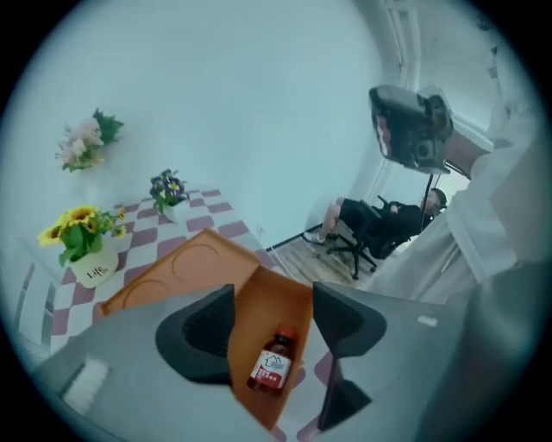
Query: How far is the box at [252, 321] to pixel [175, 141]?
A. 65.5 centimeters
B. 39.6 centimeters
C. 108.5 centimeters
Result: A
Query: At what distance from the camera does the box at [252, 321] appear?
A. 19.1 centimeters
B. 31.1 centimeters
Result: A
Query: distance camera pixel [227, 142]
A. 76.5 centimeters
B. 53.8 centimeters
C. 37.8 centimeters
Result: B
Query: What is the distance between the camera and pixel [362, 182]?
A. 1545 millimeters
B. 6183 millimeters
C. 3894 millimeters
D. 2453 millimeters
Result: A
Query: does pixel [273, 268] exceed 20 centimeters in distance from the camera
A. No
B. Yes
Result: B
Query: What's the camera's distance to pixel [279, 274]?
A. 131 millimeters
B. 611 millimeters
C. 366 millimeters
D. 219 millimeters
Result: D
